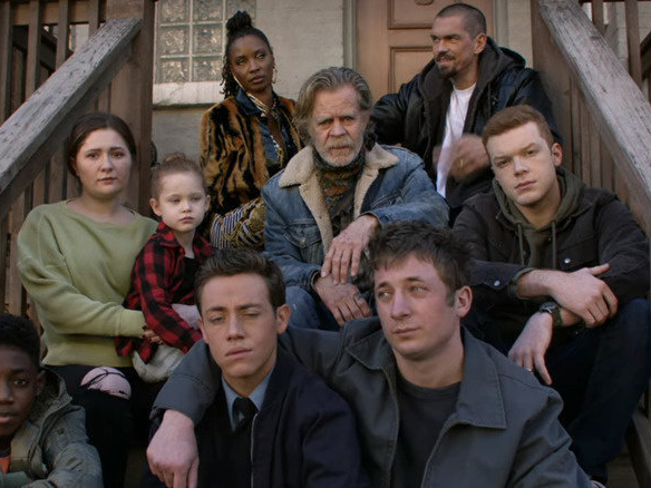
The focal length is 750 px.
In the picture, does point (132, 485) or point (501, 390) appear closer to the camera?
point (501, 390)

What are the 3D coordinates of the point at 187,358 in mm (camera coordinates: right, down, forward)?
(-421, 350, 2296)

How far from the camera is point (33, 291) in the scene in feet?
9.03

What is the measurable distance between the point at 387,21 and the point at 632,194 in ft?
11.9

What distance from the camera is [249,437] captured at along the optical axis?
218 cm

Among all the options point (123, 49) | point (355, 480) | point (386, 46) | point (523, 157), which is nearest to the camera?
point (355, 480)

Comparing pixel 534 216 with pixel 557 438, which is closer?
pixel 557 438

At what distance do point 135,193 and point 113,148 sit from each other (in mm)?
487

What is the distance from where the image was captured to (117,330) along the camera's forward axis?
2746 millimetres

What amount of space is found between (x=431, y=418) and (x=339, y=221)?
3.83 feet

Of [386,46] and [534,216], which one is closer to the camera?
[534,216]

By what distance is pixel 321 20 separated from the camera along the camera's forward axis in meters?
5.72

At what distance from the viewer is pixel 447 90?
3.97 metres

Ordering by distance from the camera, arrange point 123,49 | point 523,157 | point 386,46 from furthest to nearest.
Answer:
point 386,46 → point 123,49 → point 523,157

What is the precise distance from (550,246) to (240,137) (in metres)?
1.79

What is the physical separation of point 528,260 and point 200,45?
426 centimetres

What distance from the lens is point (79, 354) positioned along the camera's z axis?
2785mm

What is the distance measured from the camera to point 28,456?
227 cm

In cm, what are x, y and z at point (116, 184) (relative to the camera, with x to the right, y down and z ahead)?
(-84, -24, 302)

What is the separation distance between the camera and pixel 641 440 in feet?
8.05

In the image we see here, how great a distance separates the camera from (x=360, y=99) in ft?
9.92

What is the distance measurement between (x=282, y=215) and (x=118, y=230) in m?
0.67

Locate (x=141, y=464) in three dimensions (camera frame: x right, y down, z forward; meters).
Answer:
(-0.67, 0.80, 2.72)
